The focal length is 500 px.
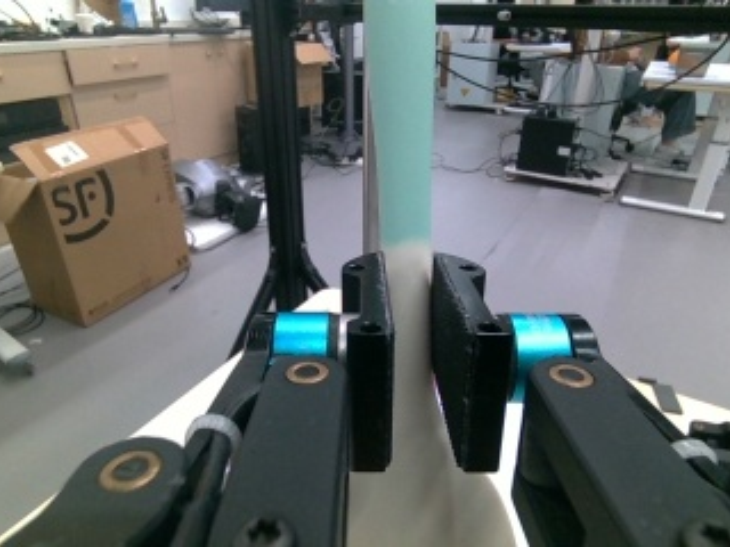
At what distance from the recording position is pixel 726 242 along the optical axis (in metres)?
2.350

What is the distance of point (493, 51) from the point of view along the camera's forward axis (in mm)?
5092

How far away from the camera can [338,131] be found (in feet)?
12.056

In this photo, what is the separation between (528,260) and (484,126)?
8.765 feet

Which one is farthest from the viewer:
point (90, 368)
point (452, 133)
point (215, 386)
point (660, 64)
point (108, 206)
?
point (452, 133)

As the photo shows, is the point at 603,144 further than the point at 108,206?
Yes

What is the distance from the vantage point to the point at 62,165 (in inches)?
60.13

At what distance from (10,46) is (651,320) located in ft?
9.222

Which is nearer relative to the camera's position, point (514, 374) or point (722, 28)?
point (514, 374)

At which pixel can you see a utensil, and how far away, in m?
(400, 137), 0.097 m

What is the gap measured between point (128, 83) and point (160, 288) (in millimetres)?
1311

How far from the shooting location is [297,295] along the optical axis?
146.6 cm

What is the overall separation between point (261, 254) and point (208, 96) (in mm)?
1386

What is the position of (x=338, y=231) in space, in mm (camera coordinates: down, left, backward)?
(-211, 132, -2487)

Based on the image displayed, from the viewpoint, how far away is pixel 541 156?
2975 millimetres

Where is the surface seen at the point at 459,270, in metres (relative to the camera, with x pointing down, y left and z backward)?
(-0.001, -0.019, -0.099)

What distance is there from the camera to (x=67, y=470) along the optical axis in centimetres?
117.3

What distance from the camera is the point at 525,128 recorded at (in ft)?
9.661
